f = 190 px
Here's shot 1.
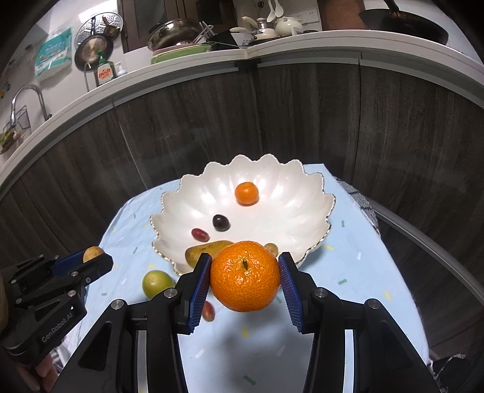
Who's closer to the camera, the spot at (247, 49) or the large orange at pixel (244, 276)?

the large orange at pixel (244, 276)

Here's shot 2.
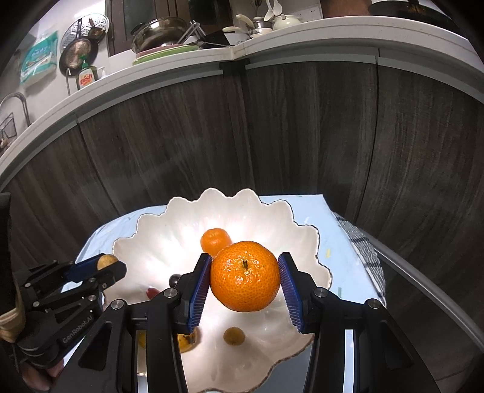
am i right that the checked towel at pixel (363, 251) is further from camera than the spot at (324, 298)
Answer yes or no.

yes

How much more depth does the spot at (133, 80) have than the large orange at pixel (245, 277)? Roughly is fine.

19 cm

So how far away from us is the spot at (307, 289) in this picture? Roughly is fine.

8 cm

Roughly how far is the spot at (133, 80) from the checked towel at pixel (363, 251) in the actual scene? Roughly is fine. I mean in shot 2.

56 cm

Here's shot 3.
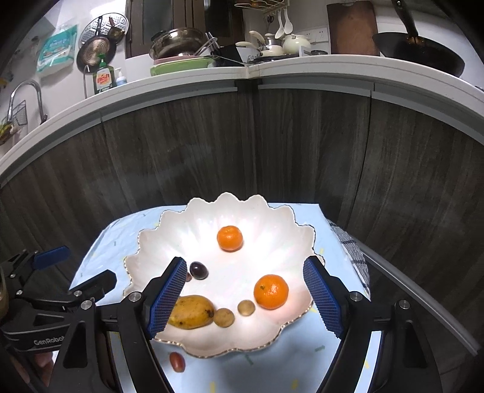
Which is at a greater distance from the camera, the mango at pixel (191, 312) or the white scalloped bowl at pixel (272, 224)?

the white scalloped bowl

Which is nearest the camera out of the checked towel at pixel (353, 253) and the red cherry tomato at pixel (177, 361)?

the red cherry tomato

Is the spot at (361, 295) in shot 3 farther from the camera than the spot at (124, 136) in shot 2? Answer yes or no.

no

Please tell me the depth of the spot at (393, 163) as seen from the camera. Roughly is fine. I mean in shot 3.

24 cm

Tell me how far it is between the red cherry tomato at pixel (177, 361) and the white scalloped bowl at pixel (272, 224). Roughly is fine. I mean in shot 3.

26 cm

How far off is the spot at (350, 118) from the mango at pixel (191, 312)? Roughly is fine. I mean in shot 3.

41 cm

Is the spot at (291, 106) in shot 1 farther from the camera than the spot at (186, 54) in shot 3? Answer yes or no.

no

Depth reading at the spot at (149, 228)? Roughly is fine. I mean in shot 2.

27 cm

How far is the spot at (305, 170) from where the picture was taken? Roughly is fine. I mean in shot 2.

40 cm

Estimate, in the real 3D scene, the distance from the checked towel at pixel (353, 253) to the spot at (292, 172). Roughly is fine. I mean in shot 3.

28 cm

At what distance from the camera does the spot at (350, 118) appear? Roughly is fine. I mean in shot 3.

28 cm

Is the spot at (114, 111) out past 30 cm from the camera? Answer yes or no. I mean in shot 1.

yes

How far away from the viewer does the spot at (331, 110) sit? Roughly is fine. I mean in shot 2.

27 cm

